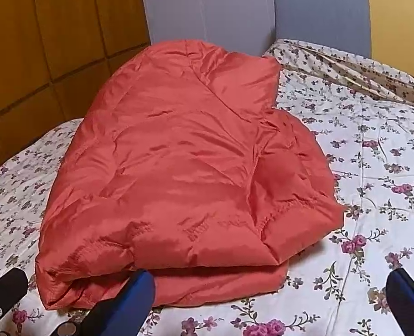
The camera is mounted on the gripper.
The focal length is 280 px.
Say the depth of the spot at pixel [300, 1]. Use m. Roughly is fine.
0.94 metres
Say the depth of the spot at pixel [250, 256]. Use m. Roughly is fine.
0.19 metres
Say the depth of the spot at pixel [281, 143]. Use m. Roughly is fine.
0.26 metres
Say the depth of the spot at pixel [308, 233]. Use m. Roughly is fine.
0.19 metres
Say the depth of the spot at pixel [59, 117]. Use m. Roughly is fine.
1.27 metres
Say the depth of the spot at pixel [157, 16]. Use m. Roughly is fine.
1.63 metres
